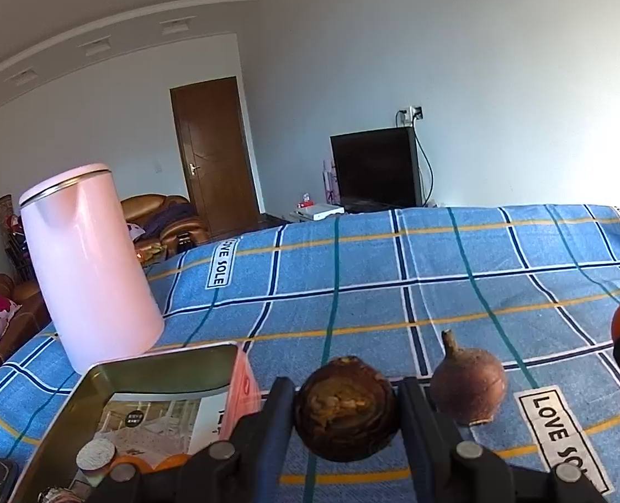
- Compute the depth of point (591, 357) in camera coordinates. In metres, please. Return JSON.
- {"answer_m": 0.19}
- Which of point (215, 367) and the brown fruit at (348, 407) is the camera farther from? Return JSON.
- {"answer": "point (215, 367)"}
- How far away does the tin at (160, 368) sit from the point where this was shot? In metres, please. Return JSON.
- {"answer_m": 0.24}
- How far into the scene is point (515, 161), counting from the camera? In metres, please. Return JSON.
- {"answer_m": 1.21}
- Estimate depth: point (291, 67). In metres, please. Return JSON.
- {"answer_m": 2.82}
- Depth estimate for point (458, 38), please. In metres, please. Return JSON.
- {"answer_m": 1.24}
